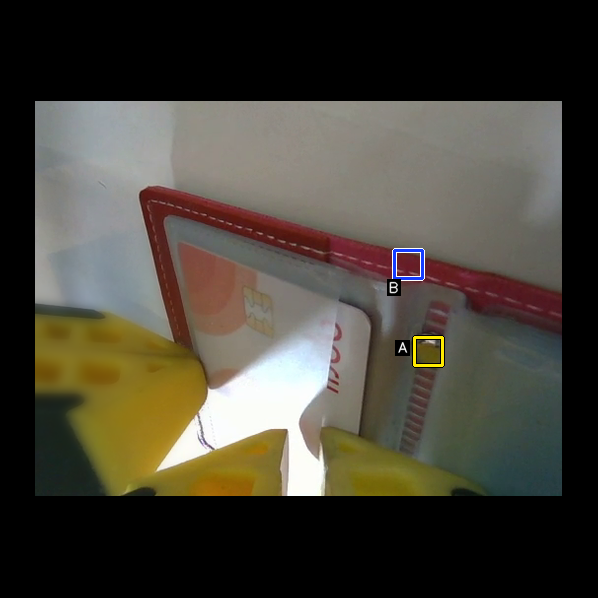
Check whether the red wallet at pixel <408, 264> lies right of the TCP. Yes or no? Yes.
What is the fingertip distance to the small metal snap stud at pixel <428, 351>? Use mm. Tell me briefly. Approximately 44 mm.
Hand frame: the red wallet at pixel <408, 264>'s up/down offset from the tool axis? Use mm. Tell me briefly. Approximately 50 mm up.
